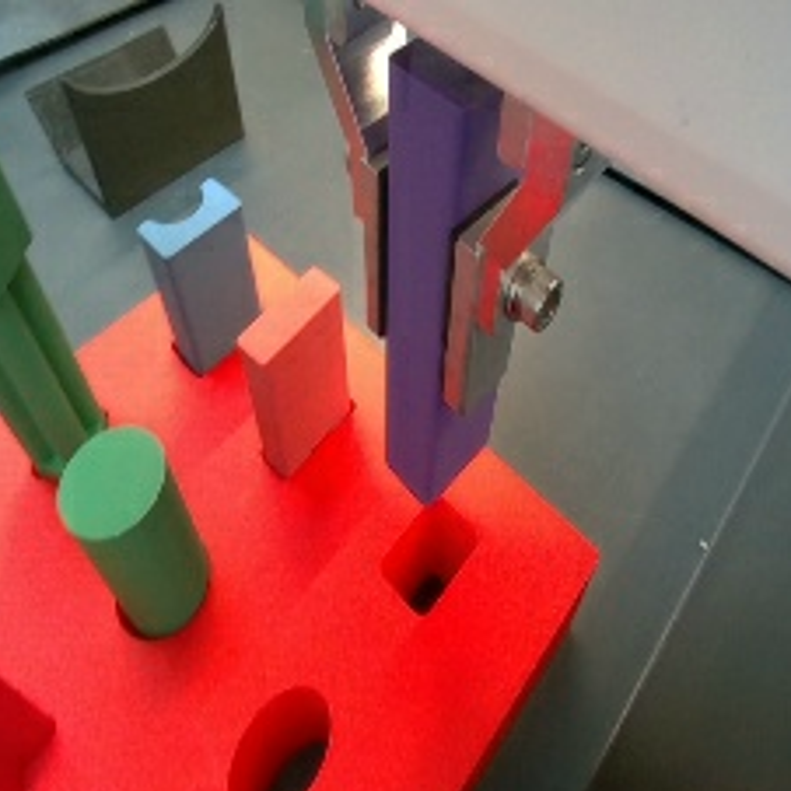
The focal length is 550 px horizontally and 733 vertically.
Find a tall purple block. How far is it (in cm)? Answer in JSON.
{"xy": [446, 120], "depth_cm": 10.5}
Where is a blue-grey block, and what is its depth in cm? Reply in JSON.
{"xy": [201, 271], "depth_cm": 23.1}
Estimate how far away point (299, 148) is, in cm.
43.7
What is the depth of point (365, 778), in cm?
17.5
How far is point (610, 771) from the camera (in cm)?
21.5
